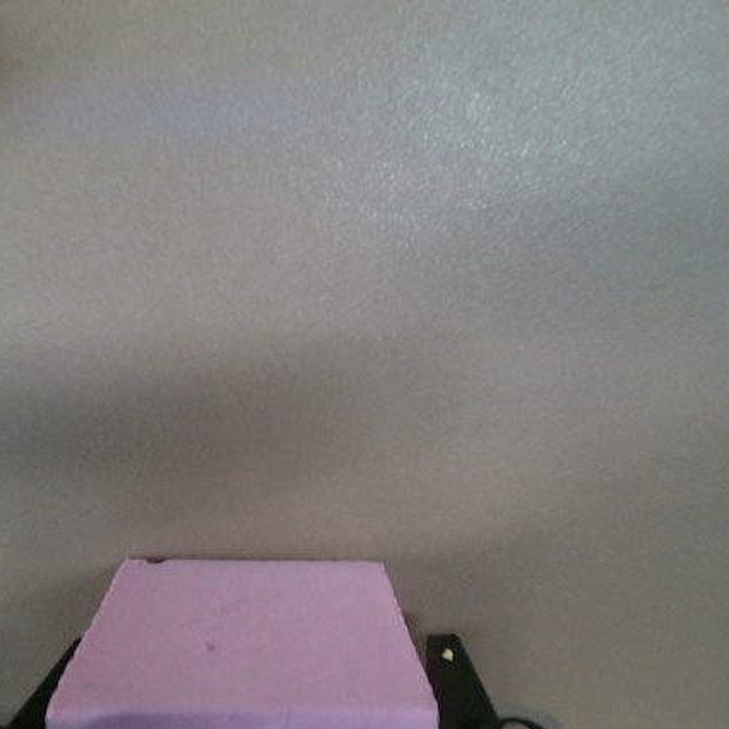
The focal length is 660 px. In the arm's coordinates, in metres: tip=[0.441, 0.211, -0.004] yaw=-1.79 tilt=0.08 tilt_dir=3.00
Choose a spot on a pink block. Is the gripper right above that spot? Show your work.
Pink block: at (238, 693)
Spot straight below the gripper: (268, 648)
Offset right in the picture ≈ -0.001 m
Offset up in the picture ≈ 0.024 m, ignoring height (the point only appears below the landing spot because of the viewpoint)
Picture right, in the arm's axes = (cos(yaw), sin(yaw)) = (cos(-1.79), sin(-1.79)) = (-0.217, -0.976)
Picture up, in the arm's axes = (-sin(yaw), cos(yaw)) = (0.976, -0.217)
Move = offset right · picture right + offset up · picture up = -0.001 · (-0.217, -0.976) + 0.024 · (0.976, -0.217) = (0.024, -0.004) m
New position = tip + move = (0.441, 0.211) + (0.024, -0.004) = (0.465, 0.207) m
Distance to move = √(0.024² + (-0.004)²) = 0.024 m
Lined up (within 0.02 m)? 0.024 ≥ 0.02, so no
